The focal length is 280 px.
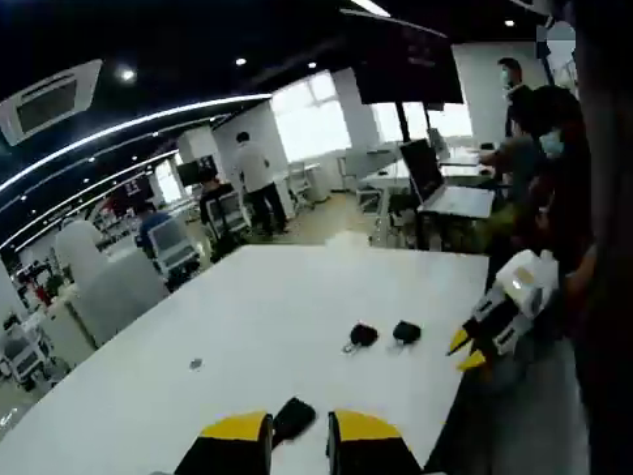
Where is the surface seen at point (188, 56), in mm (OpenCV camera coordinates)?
(-1139, -1767, 2006)

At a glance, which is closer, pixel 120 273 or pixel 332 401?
pixel 332 401

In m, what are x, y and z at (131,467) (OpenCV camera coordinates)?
(-0.218, 0.264, 0.183)

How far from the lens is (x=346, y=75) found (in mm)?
2952

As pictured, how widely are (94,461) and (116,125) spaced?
3.389 meters

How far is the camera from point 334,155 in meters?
3.352

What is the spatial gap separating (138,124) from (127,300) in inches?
117.92

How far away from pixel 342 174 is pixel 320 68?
4.852ft

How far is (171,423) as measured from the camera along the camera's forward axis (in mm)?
232

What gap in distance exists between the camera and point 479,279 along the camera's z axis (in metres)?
0.312

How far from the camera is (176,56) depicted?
75.70 inches

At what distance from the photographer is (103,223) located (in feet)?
8.853

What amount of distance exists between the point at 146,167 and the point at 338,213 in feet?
8.775

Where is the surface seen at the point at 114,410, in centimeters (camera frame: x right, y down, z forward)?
(-27.9, 22.9, 24.8)

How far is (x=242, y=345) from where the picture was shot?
309 mm

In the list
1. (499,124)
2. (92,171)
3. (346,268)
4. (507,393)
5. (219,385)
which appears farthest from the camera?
(92,171)

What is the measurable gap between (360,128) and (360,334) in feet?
10.853

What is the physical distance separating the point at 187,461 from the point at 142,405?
1.017ft

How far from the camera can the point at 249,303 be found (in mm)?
365

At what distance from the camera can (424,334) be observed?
0.269 m

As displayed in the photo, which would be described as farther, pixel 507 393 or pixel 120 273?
pixel 120 273

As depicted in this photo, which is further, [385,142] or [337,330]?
[385,142]

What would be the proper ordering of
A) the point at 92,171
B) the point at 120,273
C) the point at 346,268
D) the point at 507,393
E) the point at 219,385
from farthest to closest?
the point at 92,171 → the point at 120,273 → the point at 346,268 → the point at 219,385 → the point at 507,393
